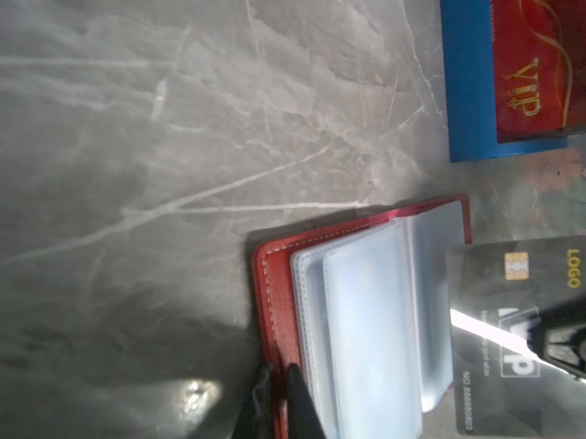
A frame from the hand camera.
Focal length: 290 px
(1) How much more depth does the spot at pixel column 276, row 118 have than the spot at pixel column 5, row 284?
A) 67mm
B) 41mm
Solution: B
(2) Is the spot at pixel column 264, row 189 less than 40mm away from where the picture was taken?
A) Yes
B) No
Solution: B
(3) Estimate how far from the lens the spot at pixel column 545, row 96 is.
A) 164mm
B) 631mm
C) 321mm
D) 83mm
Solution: A
